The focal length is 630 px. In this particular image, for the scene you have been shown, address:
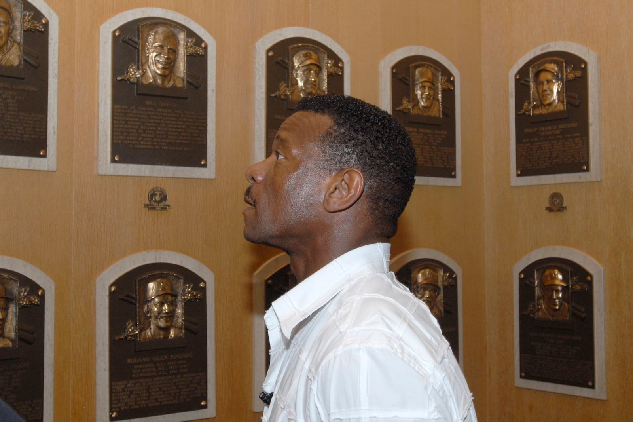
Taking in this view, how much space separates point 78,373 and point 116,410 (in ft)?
0.72

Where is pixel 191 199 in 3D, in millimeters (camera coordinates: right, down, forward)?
(-560, -51, 2834)

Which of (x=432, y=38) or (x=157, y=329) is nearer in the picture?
(x=157, y=329)

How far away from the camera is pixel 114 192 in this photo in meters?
2.67

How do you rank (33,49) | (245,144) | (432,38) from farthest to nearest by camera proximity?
(432,38)
(245,144)
(33,49)

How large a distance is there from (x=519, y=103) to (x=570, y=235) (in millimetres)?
791

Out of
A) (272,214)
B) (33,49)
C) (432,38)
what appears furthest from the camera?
(432,38)

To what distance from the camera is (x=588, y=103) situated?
10.7 feet

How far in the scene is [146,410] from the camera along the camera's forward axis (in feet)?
8.74

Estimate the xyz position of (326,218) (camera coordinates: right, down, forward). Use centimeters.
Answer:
(3, 2, 159)

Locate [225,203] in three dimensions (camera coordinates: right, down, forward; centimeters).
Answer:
(-42, -4, 292)

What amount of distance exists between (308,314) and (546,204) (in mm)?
2381

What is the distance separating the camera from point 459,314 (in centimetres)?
354

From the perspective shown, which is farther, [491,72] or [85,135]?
[491,72]

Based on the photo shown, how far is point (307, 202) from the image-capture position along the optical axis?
1.61 m

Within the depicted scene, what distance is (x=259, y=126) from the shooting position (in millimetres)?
2986

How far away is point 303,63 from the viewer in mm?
3113

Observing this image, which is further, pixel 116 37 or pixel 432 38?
pixel 432 38

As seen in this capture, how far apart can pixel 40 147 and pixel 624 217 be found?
2.70 meters

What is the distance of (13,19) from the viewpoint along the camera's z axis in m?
2.46

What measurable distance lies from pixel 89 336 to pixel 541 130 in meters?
2.51

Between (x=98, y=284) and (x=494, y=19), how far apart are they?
8.64 feet

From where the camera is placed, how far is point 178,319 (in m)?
2.77
